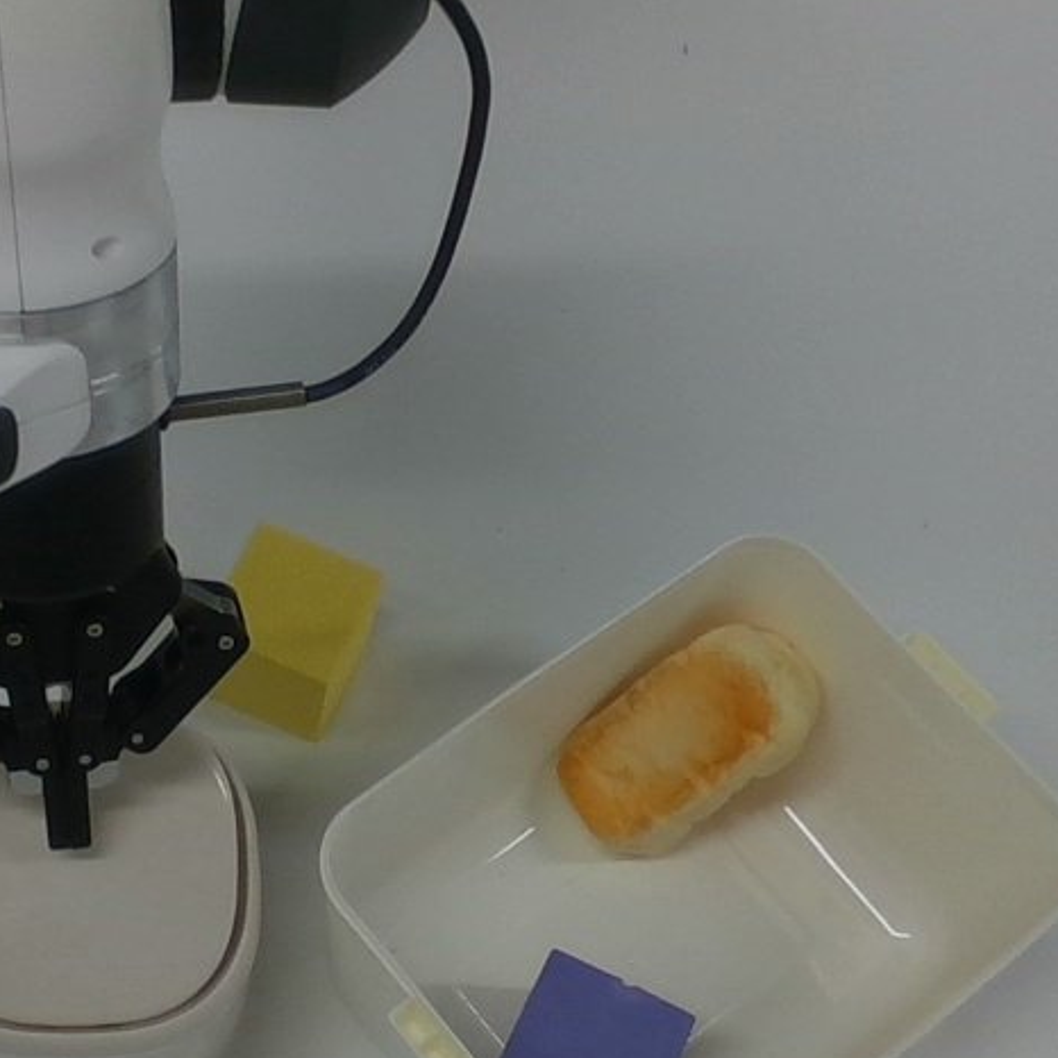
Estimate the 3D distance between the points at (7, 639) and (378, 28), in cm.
21.3
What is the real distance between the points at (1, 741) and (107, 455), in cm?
12.8
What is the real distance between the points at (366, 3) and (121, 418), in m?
0.137
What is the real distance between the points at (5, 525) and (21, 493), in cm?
1.2
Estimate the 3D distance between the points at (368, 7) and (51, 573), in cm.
18.5
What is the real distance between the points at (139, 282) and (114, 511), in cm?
7.5
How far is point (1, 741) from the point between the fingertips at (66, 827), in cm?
5.4
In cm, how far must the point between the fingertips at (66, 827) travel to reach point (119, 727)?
5.5
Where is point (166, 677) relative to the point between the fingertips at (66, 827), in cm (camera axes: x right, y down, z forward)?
3.7, -5.3, -4.9
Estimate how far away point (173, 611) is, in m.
0.653
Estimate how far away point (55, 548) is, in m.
0.590
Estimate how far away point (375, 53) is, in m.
0.590
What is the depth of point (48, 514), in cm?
58.2
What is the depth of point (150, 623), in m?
0.647
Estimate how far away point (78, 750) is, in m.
0.675
